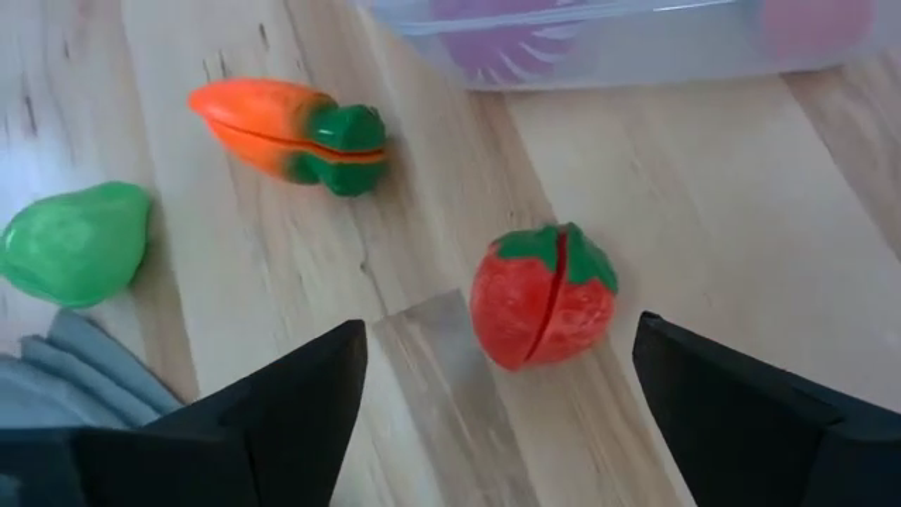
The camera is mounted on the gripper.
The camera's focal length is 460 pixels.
Judging by the image, how wide do you think the red strawberry is? (Unit: inches)
Answer:
about 1.8 inches
I want to know how far the red strawberry is from the camera. (Unit: inches)
Answer:
about 5.0 inches
What's the length of the vector from the red strawberry at pixel (x=542, y=297) to the tupperware at pixel (x=621, y=35)? (Unit: inches)
Answer:
about 3.0 inches
How far back from the lens is the tupperware? (Unit: inches)
Answer:
about 5.0 inches
